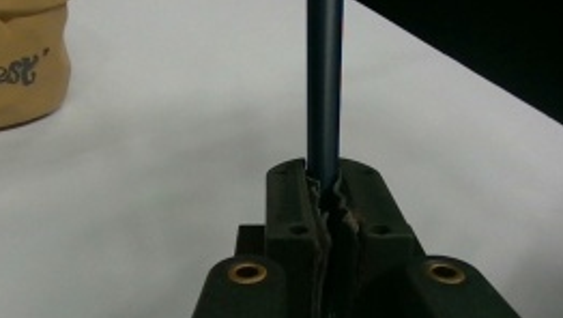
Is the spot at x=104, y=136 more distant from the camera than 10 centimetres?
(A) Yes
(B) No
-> (A)
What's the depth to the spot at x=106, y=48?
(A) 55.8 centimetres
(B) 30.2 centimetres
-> (B)
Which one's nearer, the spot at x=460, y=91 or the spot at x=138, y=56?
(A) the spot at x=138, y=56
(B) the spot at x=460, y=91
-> (A)
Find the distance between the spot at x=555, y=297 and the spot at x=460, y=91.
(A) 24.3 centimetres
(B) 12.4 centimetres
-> (A)
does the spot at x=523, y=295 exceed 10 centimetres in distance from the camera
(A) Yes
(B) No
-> (A)
